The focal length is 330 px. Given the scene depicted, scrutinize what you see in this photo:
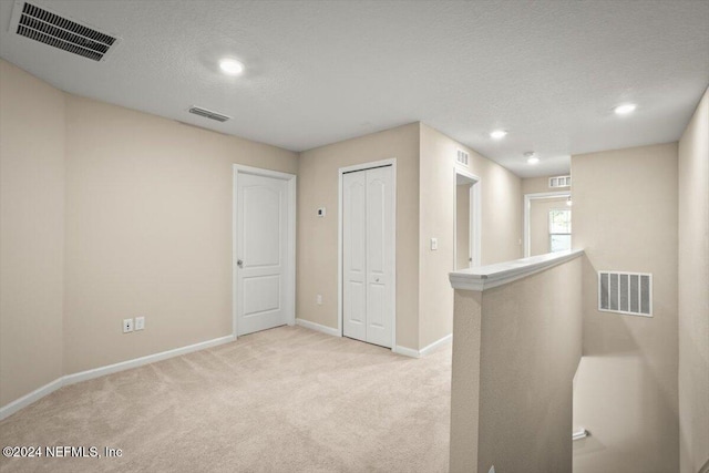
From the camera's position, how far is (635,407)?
14.3ft

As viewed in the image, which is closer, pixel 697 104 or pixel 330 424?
pixel 330 424

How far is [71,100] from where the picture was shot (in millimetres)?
2887

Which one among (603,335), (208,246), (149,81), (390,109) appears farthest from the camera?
(603,335)

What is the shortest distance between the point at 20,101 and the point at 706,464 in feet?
19.3

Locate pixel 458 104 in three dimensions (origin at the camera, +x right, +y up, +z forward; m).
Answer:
(0.98, 1.25, 3.11)

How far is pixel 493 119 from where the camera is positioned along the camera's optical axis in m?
3.48

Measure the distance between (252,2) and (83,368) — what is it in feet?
10.8

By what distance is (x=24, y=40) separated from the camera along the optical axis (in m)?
2.09

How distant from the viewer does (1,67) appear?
2322 mm

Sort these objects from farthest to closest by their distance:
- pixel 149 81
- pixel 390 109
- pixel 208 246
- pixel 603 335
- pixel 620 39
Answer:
pixel 603 335, pixel 208 246, pixel 390 109, pixel 149 81, pixel 620 39

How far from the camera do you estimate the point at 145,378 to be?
9.82ft

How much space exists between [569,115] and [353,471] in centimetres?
372

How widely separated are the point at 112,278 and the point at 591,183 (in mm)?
6149

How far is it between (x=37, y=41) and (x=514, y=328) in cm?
342

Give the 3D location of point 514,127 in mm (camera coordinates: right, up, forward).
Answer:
(1838, 1247, 3756)

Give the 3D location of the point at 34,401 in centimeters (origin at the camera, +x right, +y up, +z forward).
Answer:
(-249, -129, 255)

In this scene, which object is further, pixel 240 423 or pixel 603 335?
pixel 603 335

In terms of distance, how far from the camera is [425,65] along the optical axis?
240 cm

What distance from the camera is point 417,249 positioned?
357 centimetres

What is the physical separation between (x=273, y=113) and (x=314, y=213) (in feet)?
5.37

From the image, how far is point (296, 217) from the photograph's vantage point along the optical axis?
486 cm

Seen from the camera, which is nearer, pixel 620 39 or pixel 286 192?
pixel 620 39
